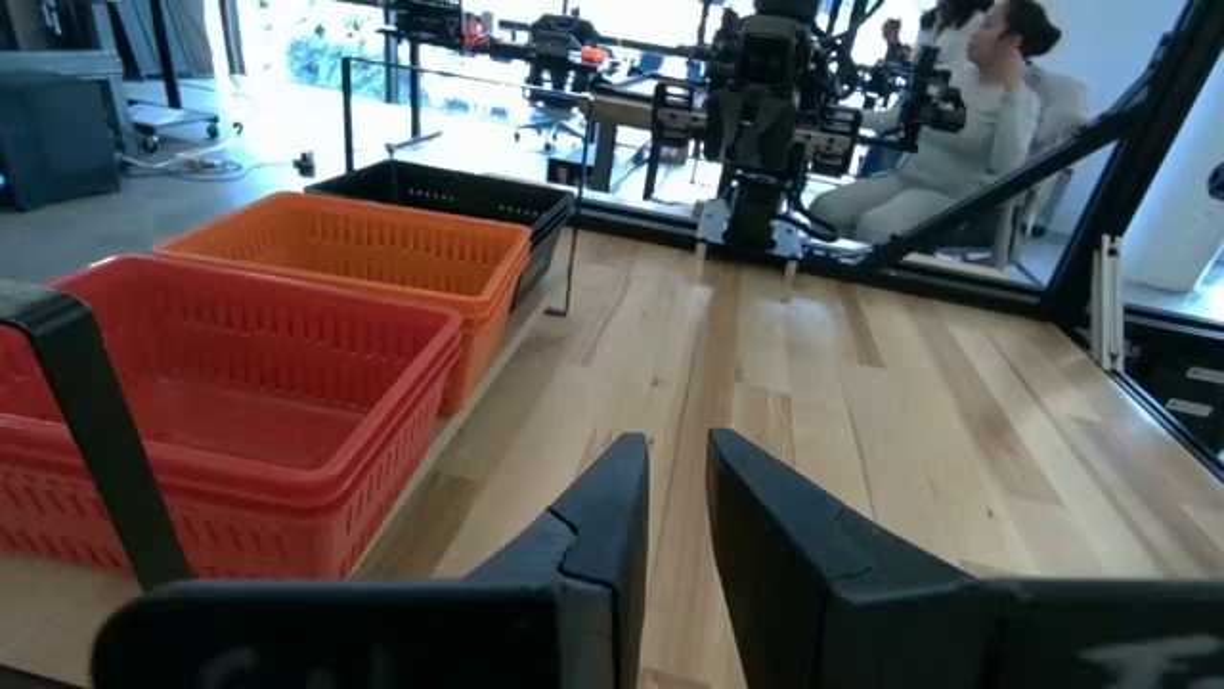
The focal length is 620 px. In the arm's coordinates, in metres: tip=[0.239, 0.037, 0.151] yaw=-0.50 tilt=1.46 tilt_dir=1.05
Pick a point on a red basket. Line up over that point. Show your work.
Red basket: at (282, 372)
Where the gripper would land: below the picture
Gap right in the picture ≈ -0.155 m
Gap up in the picture ≈ 0.164 m
Picture right, in the arm's axes = (cos(yaw), sin(yaw)) = (cos(-0.50), sin(-0.50)) = (0.878, -0.479)
Picture up, in the arm's axes = (-sin(yaw), cos(yaw)) = (0.479, 0.878)
Move = gap right × picture right + gap up × picture up = -0.155 × (0.878, -0.479) + 0.164 × (0.479, 0.878) = (-0.058, 0.218) m
Goal = tip + move = (0.239, 0.037) + (-0.058, 0.218) = (0.181, 0.255) m
Distance to move = √((-0.058)² + 0.218²) = 0.226 m
Already lined up (within 0.02 m)? 0.226 ≥ 0.02, so no
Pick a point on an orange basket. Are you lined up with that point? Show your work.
Orange basket: at (440, 259)
Where the gripper would land: below the picture
Gap right in the picture ≈ -0.107 m
Gap up in the picture ≈ 0.266 m
Picture right, in the arm's axes = (cos(yaw), sin(yaw)) = (cos(-0.50), sin(-0.50)) = (0.878, -0.479)
Picture up, in the arm's axes = (-sin(yaw), cos(yaw)) = (0.479, 0.878)
Move = gap right × picture right + gap up × picture up = -0.107 × (0.878, -0.479) + 0.266 × (0.479, 0.878) = (0.033, 0.285) m
Goal = tip + move = (0.239, 0.037) + (0.033, 0.285) = (0.272, 0.322) m
Distance to move = √(0.033² + 0.285²) = 0.287 m
Lined up (within 0.02 m)? 0.287 ≥ 0.02, so no
